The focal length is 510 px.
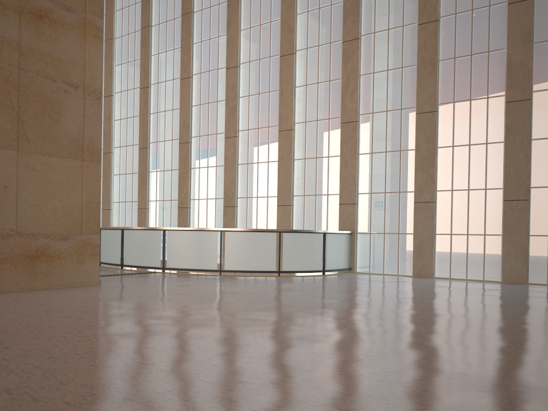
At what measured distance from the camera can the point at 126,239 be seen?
20696mm

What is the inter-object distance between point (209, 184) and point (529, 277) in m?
15.6

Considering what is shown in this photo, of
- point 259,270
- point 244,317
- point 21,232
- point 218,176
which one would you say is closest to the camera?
point 244,317

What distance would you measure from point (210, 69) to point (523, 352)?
910 inches

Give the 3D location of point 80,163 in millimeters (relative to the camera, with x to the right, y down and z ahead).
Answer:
(-5379, -1175, 14146)

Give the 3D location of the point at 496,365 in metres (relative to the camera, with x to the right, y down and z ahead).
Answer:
(2.71, 1.95, 6.13)

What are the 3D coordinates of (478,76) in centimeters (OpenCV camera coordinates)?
(756, -476, 1928)

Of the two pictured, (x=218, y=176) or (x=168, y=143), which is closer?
(x=218, y=176)

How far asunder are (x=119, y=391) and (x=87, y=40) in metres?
12.2

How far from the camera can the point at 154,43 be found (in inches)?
1170

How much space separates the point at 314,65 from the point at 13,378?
2049 centimetres

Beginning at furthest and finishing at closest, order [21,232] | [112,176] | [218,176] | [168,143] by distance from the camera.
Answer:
[112,176] > [168,143] > [218,176] > [21,232]

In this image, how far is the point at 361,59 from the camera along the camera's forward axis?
72.4 ft

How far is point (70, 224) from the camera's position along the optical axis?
544 inches

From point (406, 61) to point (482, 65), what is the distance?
2968 millimetres

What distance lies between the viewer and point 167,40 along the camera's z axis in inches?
1145

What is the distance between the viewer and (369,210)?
21410 millimetres

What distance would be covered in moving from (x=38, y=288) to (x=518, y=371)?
11390 millimetres

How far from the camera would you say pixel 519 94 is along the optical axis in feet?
60.0

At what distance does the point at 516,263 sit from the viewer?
17.9 m

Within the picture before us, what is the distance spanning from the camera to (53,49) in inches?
536

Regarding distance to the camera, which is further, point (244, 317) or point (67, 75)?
point (67, 75)

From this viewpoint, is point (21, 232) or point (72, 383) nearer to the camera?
point (72, 383)
